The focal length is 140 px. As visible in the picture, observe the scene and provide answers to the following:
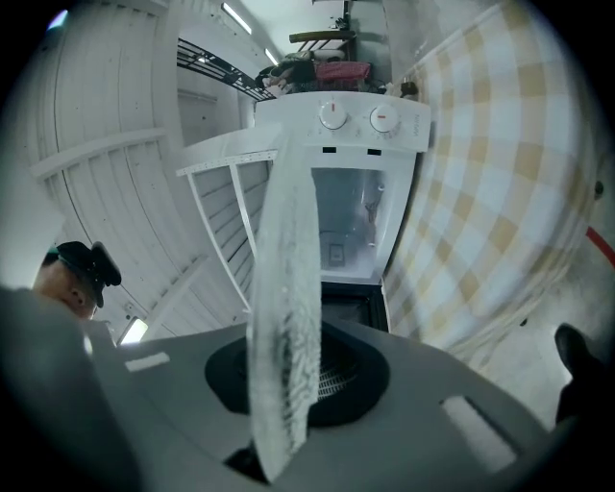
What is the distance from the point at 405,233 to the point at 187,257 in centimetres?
258.8

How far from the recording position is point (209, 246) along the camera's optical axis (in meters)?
2.170

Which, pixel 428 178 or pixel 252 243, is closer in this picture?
pixel 428 178

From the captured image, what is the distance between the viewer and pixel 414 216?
250 mm

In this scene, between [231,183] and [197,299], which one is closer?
[231,183]

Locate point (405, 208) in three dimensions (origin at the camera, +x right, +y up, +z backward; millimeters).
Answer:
(227, 79, -283)

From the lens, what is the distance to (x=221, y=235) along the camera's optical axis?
1.307 metres

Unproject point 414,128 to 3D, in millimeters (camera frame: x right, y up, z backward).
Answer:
(166, 174, -153)

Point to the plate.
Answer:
[285,287]

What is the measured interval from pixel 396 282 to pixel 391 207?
0.586 feet

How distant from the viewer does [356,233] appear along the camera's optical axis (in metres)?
0.566

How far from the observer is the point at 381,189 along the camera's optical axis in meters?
0.321

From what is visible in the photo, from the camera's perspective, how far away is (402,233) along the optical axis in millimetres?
300

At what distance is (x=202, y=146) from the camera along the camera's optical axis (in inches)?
43.42

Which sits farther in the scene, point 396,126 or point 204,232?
point 204,232

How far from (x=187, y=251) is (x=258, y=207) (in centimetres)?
161.7

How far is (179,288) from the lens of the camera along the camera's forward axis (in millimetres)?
1557

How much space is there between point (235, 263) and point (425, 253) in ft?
5.586
